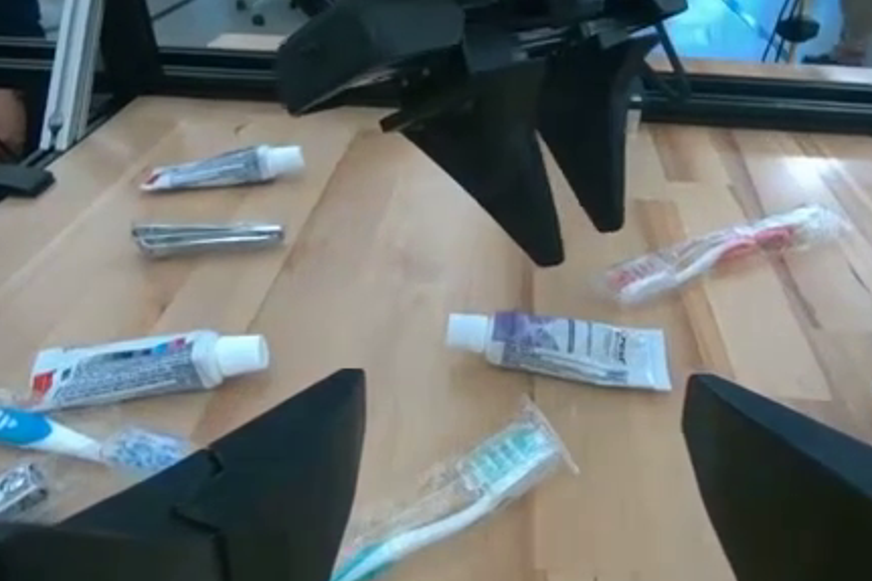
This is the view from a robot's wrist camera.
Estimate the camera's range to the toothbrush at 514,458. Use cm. 24.2cm
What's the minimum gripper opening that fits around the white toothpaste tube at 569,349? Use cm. 2.6cm
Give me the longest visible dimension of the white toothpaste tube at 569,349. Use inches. 3.9in
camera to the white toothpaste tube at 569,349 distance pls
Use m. 0.291m
